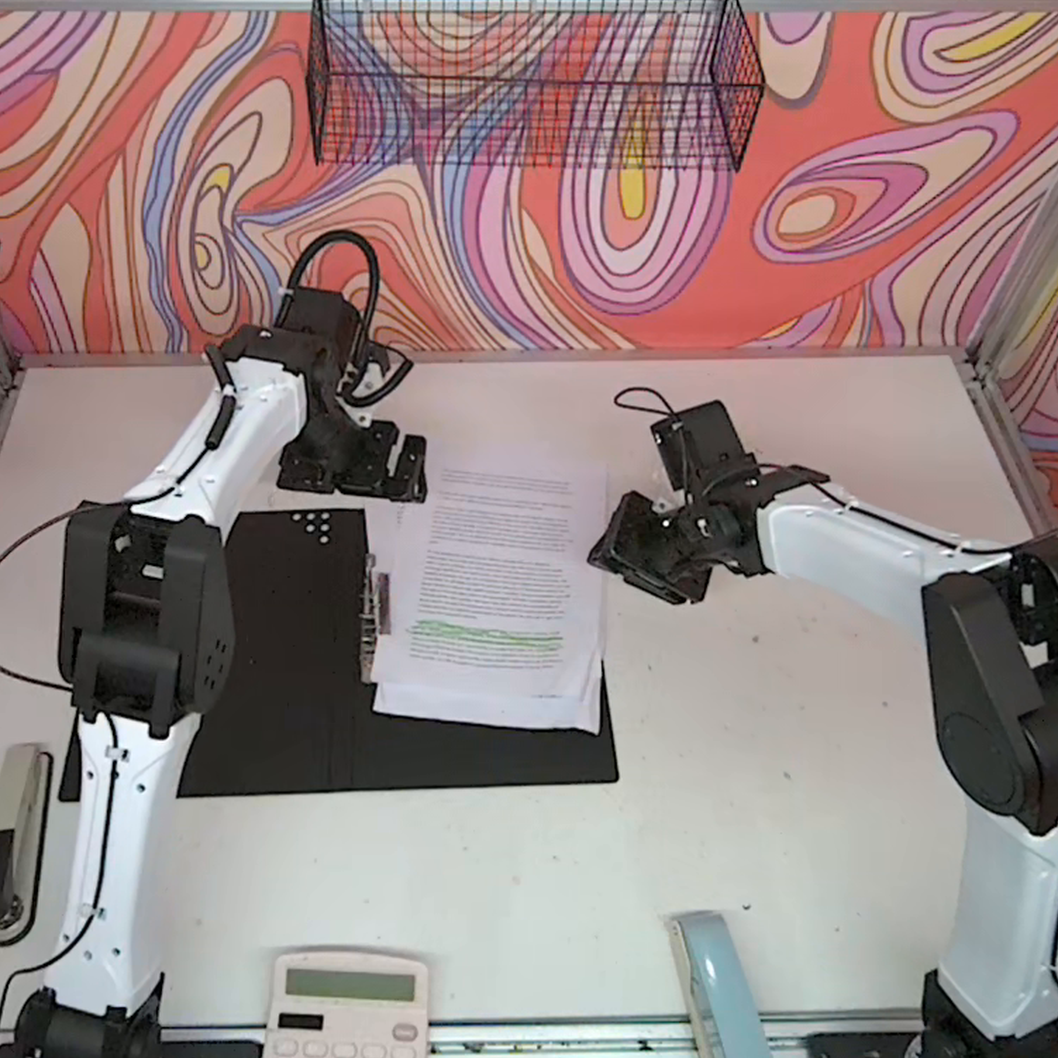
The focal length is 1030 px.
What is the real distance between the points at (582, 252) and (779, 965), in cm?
74.1
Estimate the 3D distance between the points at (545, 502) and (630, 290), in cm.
29.2
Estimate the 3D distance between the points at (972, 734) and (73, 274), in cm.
101.3
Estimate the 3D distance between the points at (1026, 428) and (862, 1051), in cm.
76.6
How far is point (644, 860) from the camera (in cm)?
86.6
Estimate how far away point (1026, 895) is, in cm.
58.0
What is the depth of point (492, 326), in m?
1.256
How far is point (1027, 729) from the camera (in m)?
0.529
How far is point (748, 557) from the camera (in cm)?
75.1
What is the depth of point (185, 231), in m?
1.146
